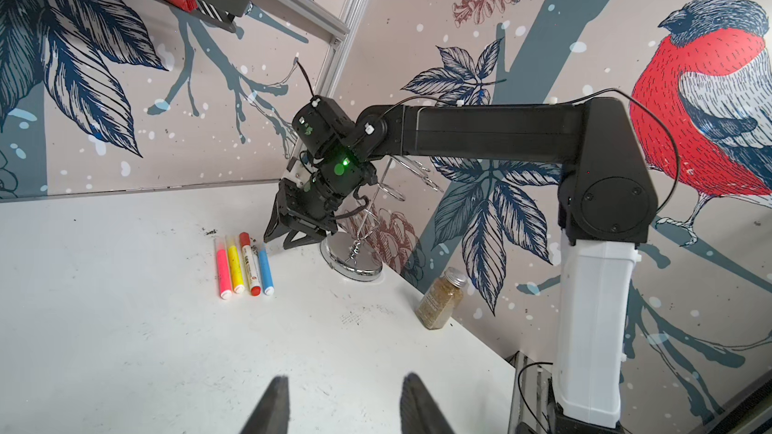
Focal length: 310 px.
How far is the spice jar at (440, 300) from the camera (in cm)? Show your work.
Real size ~ 12.3 cm
Opposite edges: (425, 325), (460, 270)
Apparent size = sqrt((460 - 425)**2 + (325 - 270)**2) = 65 px
Depth = focal length * real size / apparent size = 310 * 12.3 / 65 = 58.7 cm
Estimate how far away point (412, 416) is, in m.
0.078
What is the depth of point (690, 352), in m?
0.545
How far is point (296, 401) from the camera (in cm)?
37.9
